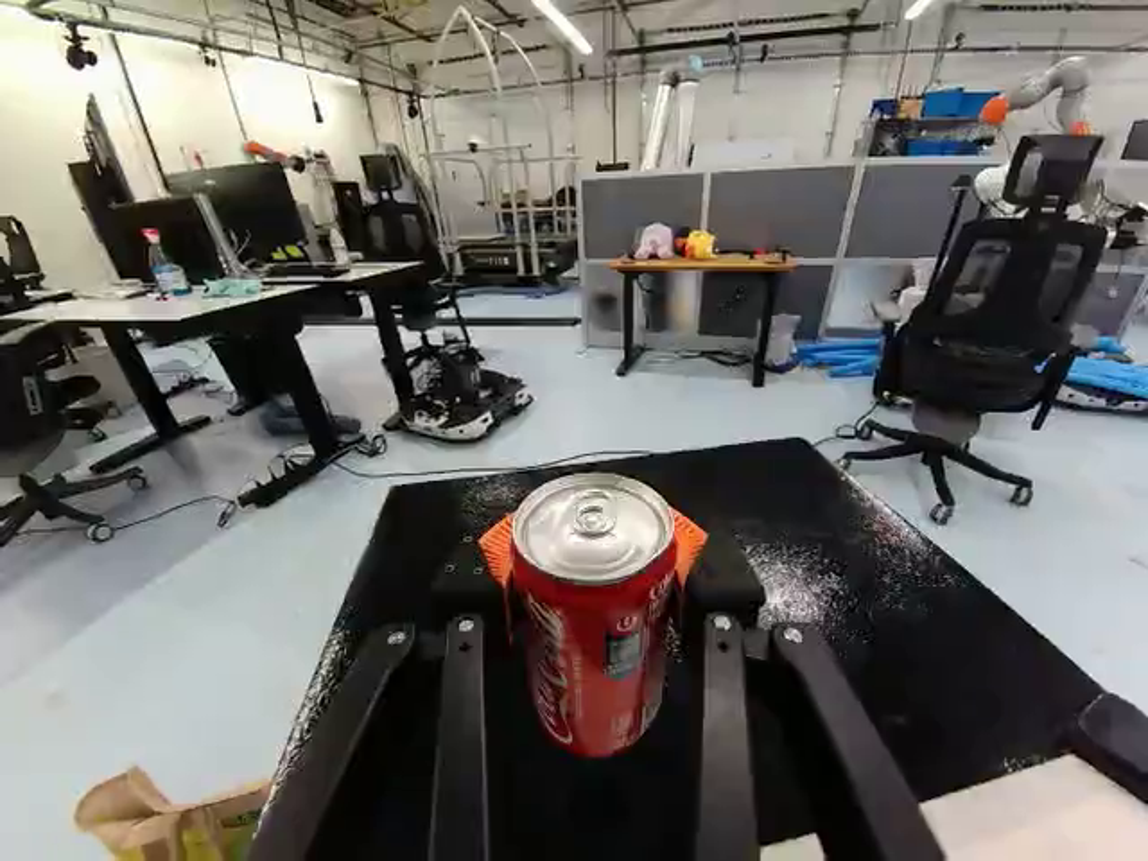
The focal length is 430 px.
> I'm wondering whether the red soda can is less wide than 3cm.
no
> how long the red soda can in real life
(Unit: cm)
Somewhere around 11.5cm.
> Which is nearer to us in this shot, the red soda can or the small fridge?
It's the red soda can.
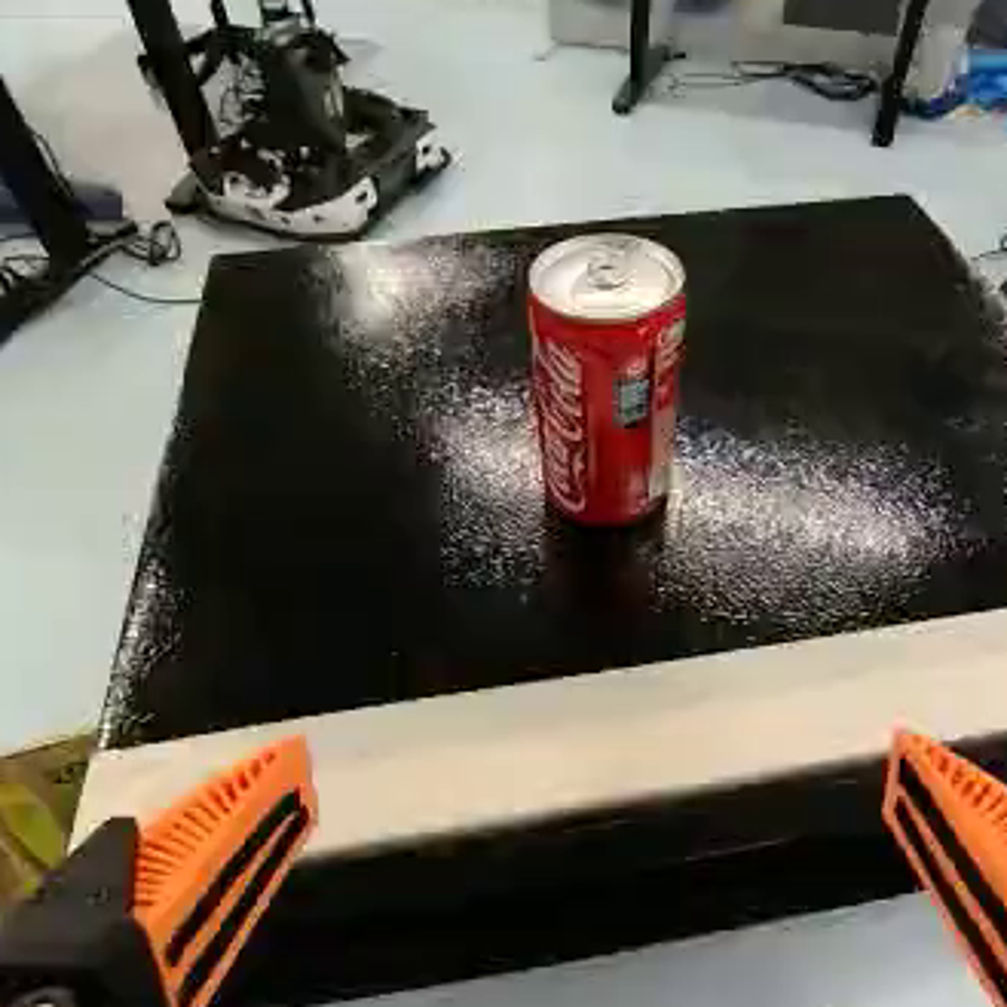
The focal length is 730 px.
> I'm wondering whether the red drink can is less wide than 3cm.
no
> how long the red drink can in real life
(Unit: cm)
Somewhere around 11.4cm.
